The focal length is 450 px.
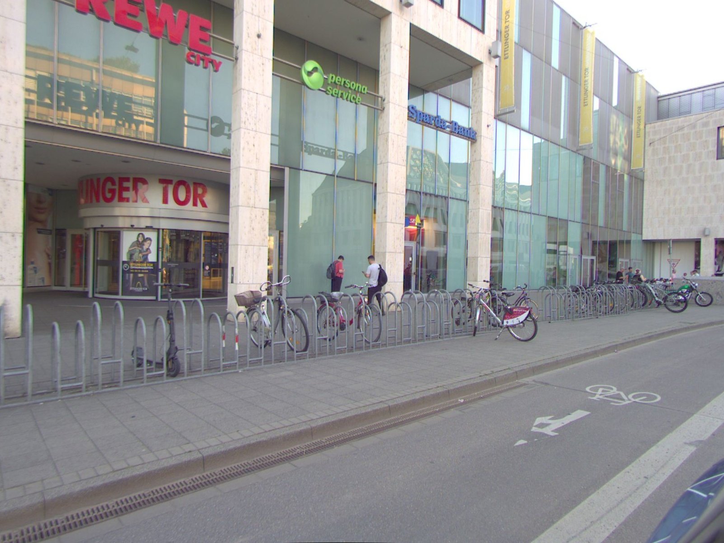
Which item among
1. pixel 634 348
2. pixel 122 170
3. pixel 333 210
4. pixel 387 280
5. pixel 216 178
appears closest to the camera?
pixel 634 348

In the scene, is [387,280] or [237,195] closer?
[237,195]

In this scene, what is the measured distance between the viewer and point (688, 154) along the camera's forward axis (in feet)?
124

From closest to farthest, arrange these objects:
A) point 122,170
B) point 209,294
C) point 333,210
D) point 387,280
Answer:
point 387,280, point 122,170, point 333,210, point 209,294

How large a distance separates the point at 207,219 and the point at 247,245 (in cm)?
575

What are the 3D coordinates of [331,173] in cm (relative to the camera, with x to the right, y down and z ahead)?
(-118, -353, 1674)

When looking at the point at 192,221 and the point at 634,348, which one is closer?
the point at 634,348

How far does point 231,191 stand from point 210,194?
5183 millimetres

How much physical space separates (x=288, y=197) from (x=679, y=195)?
1456 inches

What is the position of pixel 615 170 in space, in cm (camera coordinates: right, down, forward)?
(2302, -891, 4205)

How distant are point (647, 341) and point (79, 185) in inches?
691

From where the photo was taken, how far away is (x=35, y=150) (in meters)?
12.0

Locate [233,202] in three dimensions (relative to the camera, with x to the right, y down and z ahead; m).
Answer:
(-3.15, -1.62, 10.85)

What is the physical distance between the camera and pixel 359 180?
1776 cm

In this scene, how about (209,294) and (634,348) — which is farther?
(209,294)

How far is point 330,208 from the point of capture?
54.9 feet

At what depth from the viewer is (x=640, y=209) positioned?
40493 mm

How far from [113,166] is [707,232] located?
1665 inches

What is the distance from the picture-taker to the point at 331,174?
16.7m

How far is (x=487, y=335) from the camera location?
976 cm

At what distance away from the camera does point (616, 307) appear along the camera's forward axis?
50.9 feet

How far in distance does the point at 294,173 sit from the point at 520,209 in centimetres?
1533

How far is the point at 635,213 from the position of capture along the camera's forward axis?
38271mm
